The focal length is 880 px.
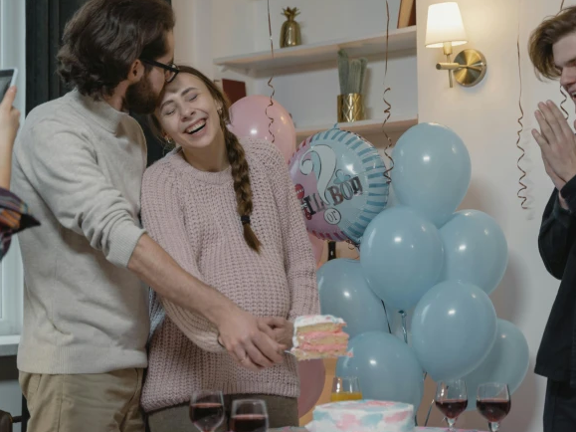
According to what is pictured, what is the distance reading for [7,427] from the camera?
3.05 m

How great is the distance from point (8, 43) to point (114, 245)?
6.64ft

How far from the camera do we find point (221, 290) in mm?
1998

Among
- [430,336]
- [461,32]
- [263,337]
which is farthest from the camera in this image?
[461,32]

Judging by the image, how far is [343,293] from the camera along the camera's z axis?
115 inches

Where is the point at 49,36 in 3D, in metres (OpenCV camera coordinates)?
(-0.93, -0.70, 3.45)

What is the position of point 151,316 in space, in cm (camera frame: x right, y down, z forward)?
(-33, 24, 212)

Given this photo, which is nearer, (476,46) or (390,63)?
(476,46)

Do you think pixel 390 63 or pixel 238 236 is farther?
pixel 390 63

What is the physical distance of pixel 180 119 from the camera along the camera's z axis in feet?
6.97

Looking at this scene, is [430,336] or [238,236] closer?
[238,236]

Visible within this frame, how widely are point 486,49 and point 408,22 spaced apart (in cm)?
46

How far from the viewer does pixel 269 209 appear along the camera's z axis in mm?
2167

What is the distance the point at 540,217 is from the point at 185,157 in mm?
1638

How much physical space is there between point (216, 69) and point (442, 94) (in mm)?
1310

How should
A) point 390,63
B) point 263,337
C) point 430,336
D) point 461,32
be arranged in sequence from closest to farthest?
point 263,337, point 430,336, point 461,32, point 390,63

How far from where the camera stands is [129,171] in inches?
81.5

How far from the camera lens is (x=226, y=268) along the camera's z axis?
203cm

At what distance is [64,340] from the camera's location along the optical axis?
1.85 meters

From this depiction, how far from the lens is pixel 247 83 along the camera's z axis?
4513 millimetres

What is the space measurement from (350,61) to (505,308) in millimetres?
1322

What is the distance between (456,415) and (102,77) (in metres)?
1.07

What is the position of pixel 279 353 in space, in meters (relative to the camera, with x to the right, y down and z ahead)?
(-0.02, 0.29, 1.88)
